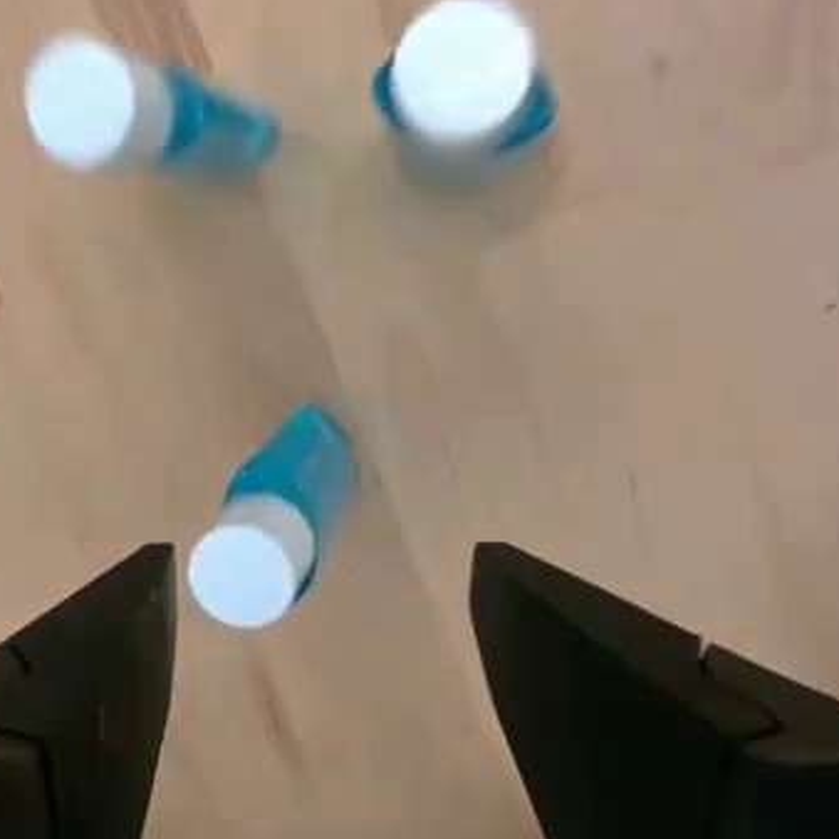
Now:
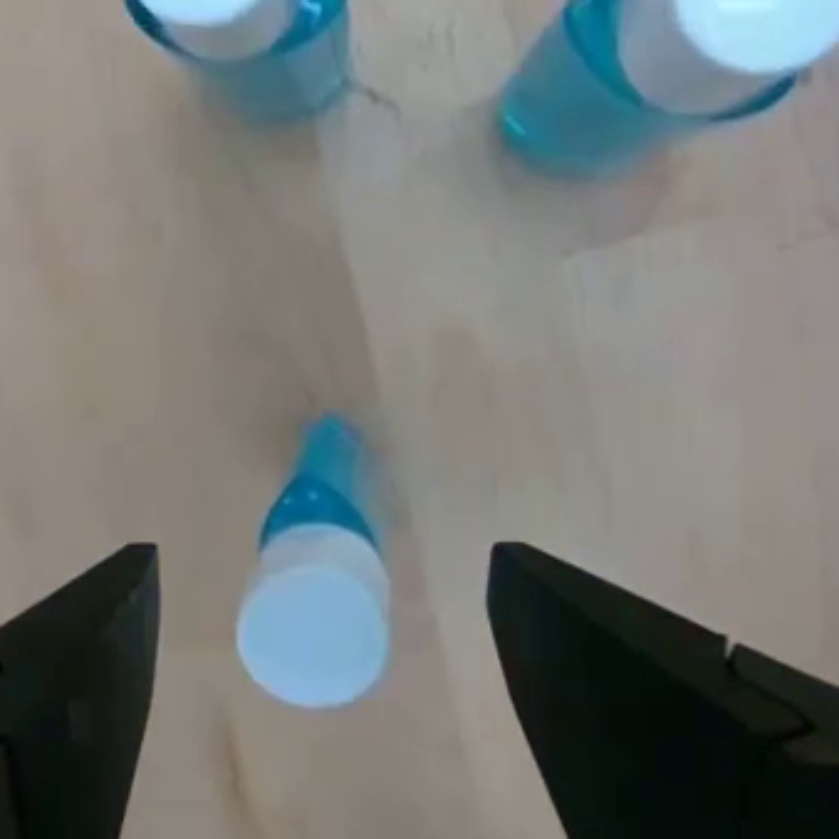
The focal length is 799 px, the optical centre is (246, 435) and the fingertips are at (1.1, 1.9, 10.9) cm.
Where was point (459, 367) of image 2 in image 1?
[405, 355]
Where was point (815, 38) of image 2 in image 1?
[502, 100]
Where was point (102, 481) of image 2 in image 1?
[135, 483]
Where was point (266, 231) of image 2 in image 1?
[232, 264]
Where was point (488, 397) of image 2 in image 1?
[433, 375]
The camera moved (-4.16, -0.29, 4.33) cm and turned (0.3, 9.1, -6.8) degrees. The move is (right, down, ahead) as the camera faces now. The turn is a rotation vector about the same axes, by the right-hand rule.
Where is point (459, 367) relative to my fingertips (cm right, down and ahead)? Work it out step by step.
Same point in image 1: (405, 355)
Lens distortion: small
Corrected for the turn = (405, 355) rotated by (-0.3, -9.1, 6.8) degrees = (284, 372)
Parallax in x = 284 - 459 = -175 px
Pixels from centre = 284 - 246 = 38 px
Depth = (focal length × move right - pixels from centre × move ahead) / parallax = (799 × (-4.16) - 38 × 4.33) / (-175) = (-3323.84 - 164.54) / (-175) = -3488.38 / (-175) = 19.9 cm
Right of the camera = (x - centre x) × depth / focal length = (459 - 246) × 19.9 / 799 = 5.3 cm
Down from the camera = (y - centre y) × depth / focal length = (367 - 435) × 19.9 / 799 = -1.7 cm
Offset = (right, down, depth) - fingertips = (5.3, -1.7, 19.9) - (1.1, 1.9, 10.9) = (4.2, -3.6, 9.0) cm
Between the fingers? no
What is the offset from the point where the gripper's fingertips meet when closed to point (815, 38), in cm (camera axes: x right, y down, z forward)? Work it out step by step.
Same point in image 1: (502, 100)
Lens distortion: small
Corrected for the turn = (502, 100) rotated by (-0.3, -9.1, 6.8) degrees = (403, 142)
Parallax in x = 403 - 815 = -412 px
Pixels from centre = 403 - 246 = 157 px
Depth = (focal length × move right - pixels from centre × move ahead) / parallax = (799 × (-4.16) - 157 × 4.33) / (-412) = (-3323.84 - 679.81) / (-412) = -4003.65 / (-412) = 9.7 cm
Right of the camera = (x - centre x) × depth / focal length = (815 - 246) × 9.7 / 799 = 6.9 cm
Down from the camera = (y - centre y) × depth / focal length = (38 - 435) × 9.7 / 799 = -4.8 cm
Offset = (right, down, depth) - fingertips = (6.9, -4.8, 9.7) - (1.1, 1.9, 10.9) = (5.8, -6.7, -1.2) cm
Between the fingers? no
